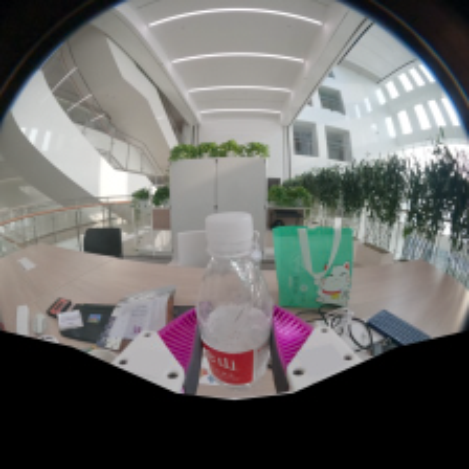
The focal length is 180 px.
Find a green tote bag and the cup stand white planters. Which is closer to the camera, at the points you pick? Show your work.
Green tote bag: pixel (315, 266), depth ≈ 47.8 cm
Cup stand white planters: pixel (220, 189), depth ≈ 270.6 cm
Depths: 47.8 < 270.6
Closer: green tote bag
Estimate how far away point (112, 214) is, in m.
3.703
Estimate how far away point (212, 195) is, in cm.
272.5
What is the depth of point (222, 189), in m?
2.704
